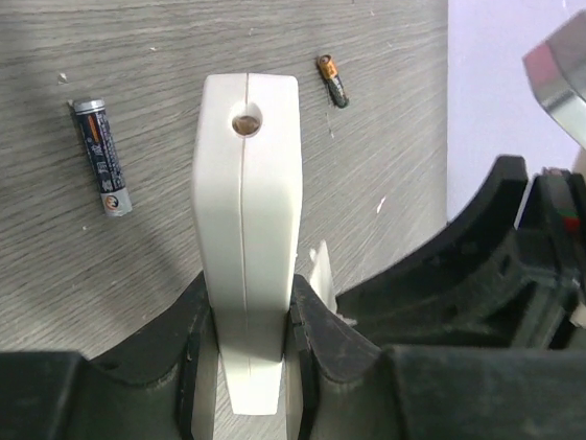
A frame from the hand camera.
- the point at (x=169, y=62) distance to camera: 19cm
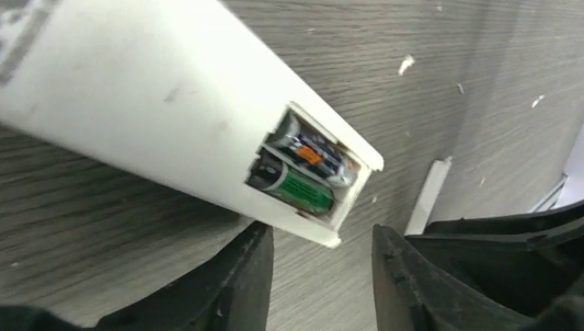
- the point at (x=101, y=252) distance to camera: 12cm
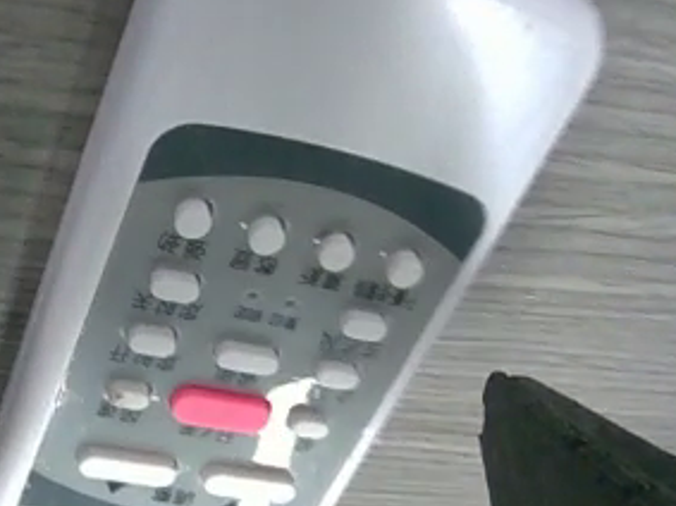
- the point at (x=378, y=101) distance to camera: 12cm
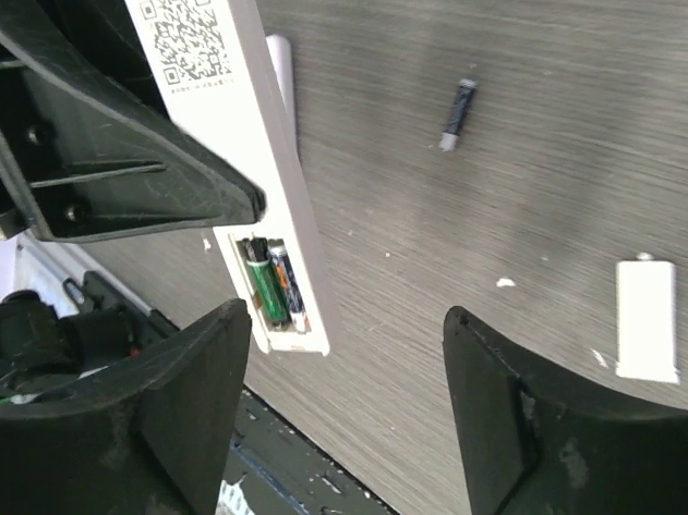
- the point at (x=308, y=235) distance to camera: 18cm
